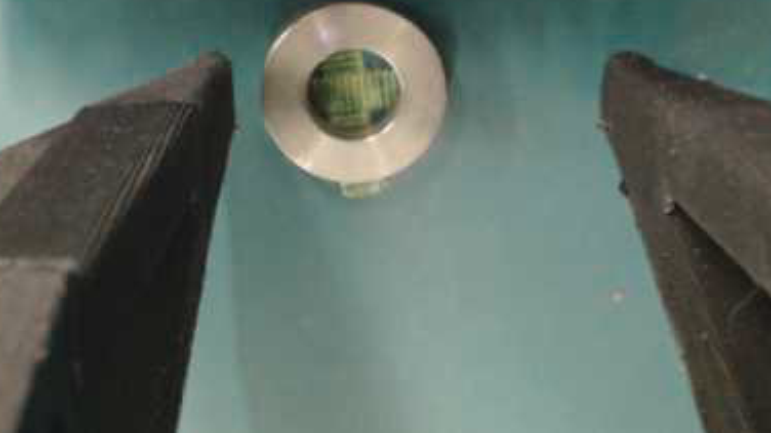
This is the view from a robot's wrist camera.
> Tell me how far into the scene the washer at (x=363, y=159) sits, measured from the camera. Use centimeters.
17.1 cm
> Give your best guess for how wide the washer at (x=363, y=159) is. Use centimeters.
2.3 cm
